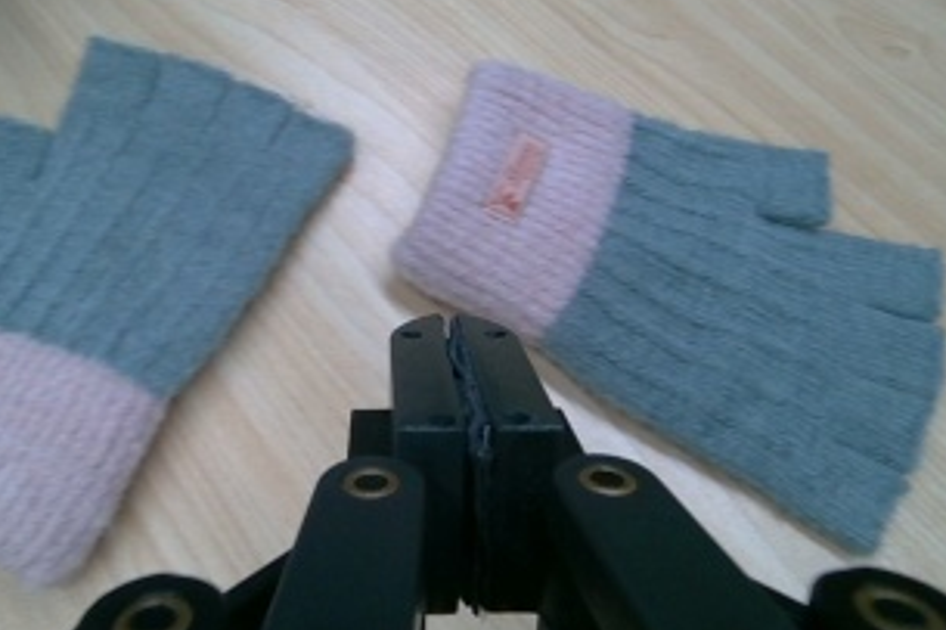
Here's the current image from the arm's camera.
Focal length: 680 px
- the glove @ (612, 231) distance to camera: 19 centimetres
